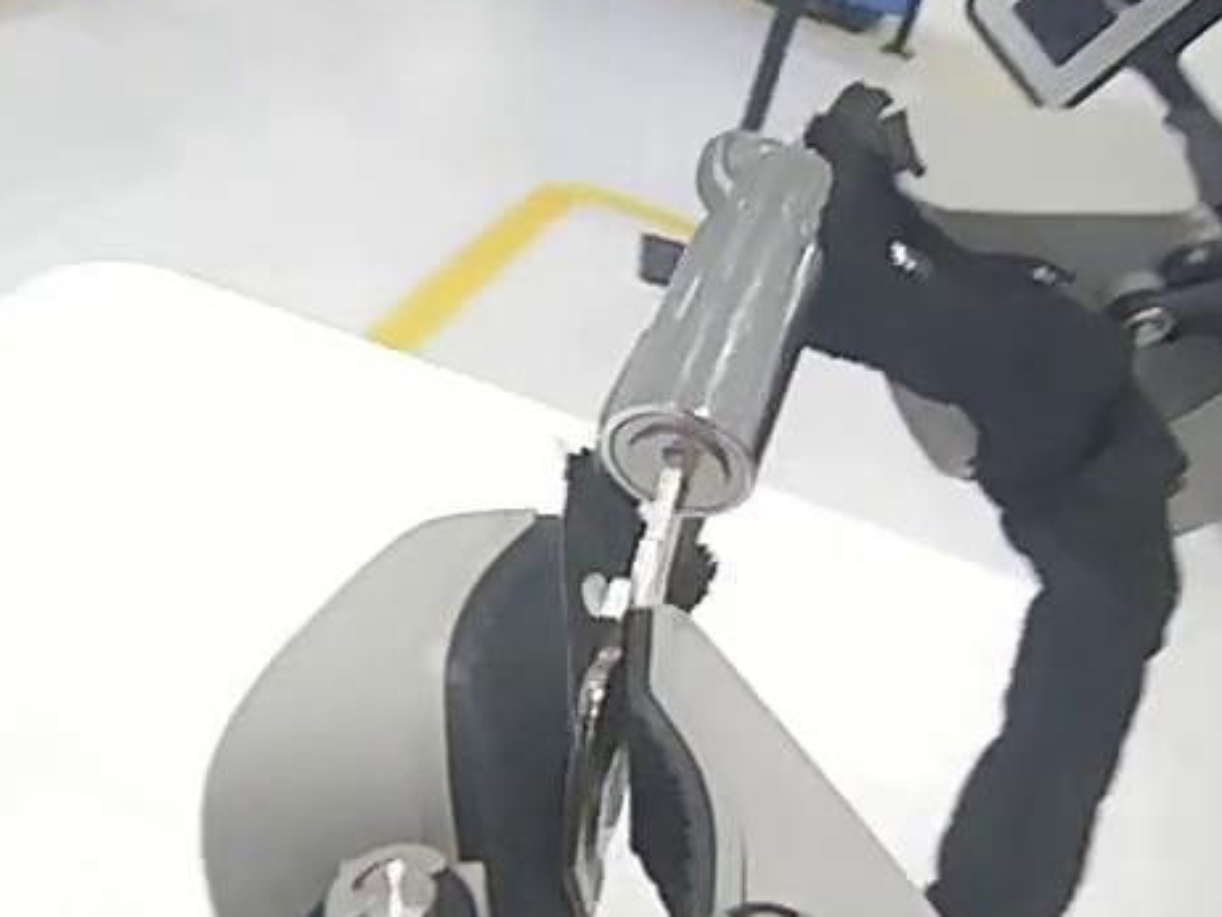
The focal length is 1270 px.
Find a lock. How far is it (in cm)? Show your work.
Position in the image: (714, 329)
Edges: (659, 303), (797, 352)
Span in the image = √((797 - 659)² + (352 - 303)²) = 146 px
Real span ≈ 1.6 cm
Depth = focal length × real span / span in the image = 1270 × 1.6 / 146 = 13.9 cm
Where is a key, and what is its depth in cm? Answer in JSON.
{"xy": [645, 555], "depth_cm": 13.2}
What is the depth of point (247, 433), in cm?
60.3
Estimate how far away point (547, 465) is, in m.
0.64
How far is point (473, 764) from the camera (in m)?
0.11
